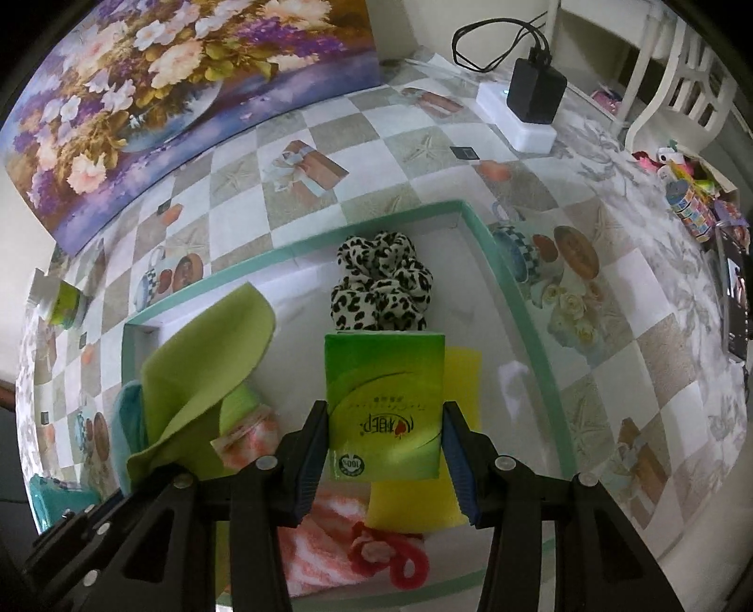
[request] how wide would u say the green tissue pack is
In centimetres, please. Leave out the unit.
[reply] 4.5
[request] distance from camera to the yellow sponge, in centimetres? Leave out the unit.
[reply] 12.7
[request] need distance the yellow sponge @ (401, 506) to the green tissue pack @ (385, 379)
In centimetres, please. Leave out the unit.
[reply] 7.2
